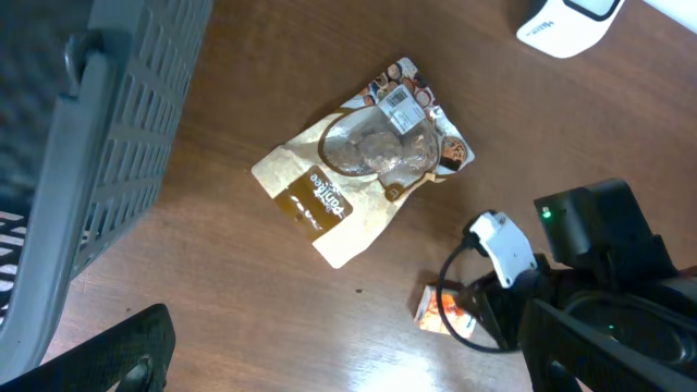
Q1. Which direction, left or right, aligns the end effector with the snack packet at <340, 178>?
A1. left

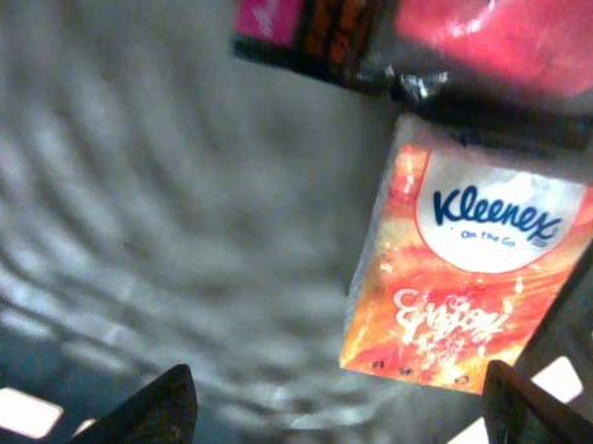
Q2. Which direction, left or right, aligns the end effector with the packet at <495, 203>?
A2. right

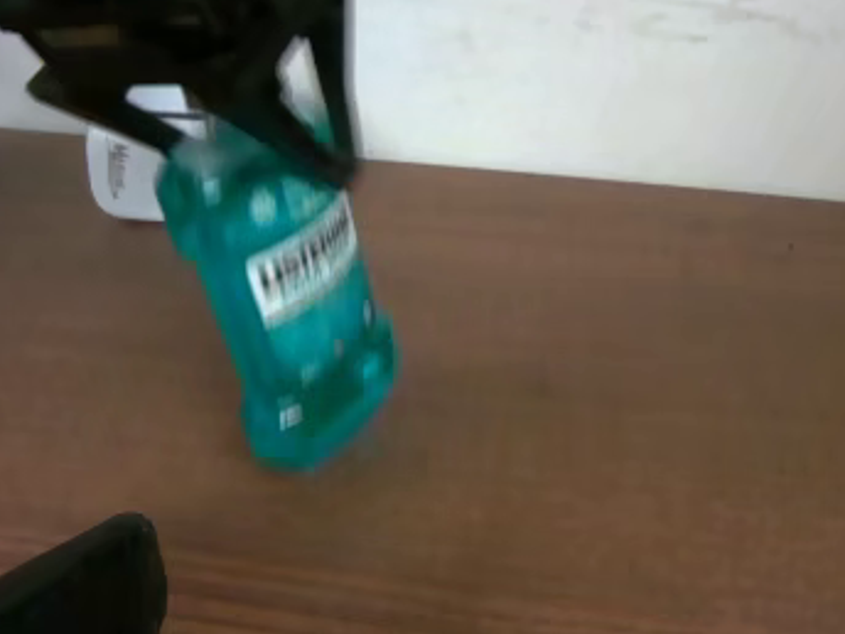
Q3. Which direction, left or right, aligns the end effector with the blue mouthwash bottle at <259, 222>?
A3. left

